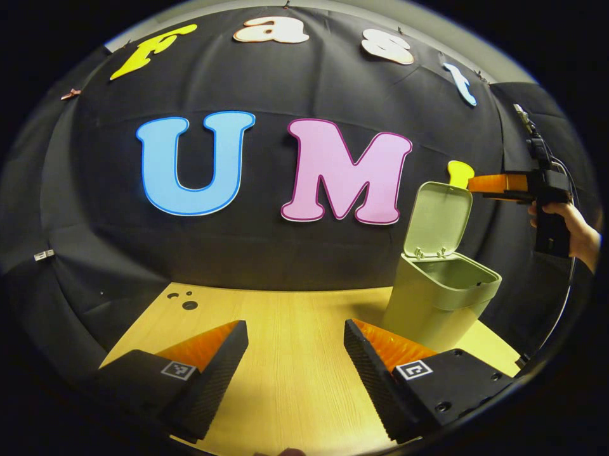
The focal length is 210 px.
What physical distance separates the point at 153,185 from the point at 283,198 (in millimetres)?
359

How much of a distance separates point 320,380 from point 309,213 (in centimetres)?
46.1

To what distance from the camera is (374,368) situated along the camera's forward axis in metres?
0.07

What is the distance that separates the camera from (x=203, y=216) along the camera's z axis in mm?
482

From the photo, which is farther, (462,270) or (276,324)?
(276,324)

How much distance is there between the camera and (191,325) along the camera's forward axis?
0.43 meters

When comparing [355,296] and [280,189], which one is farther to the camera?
[355,296]

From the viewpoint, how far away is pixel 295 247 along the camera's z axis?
56.4 centimetres

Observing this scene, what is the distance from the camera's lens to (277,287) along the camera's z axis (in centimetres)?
62.7

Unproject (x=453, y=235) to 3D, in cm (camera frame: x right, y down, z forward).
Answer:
(38.9, 2.0, 42.2)

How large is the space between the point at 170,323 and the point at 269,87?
2.538ft

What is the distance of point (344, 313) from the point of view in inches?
22.22

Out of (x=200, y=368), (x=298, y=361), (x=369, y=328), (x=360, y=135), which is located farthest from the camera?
(x=360, y=135)

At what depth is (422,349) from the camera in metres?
0.08

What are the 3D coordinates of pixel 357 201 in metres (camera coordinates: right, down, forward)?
(0.144, -0.081, 0.532)

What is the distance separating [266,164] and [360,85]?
380 mm

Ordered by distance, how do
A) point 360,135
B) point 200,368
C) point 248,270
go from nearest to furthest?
1. point 200,368
2. point 360,135
3. point 248,270

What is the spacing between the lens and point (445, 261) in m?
0.43

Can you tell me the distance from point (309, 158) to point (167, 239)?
46.9cm

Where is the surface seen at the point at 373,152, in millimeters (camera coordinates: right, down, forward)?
(186, -229, 489)

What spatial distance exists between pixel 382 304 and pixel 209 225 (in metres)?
0.61

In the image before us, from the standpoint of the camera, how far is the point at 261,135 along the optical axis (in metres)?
0.44
